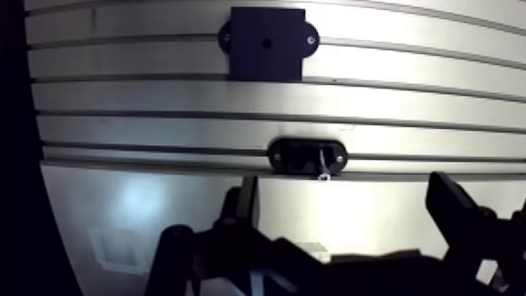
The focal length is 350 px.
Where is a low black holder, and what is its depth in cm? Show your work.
Location: (305, 156)
Opposite edges: (266, 155), (348, 159)
Size in the image = √((348 − 266)² + (159 − 155)²) = 82 px
True size ≈ 10.6 cm
Depth = focal length × true size / size in the image = 350 × 10.6 / 82 = 45.2 cm
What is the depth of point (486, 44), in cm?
40.6
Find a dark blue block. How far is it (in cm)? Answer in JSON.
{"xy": [267, 43], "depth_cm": 34.4}
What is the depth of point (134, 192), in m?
0.469
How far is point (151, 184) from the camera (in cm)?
46.5
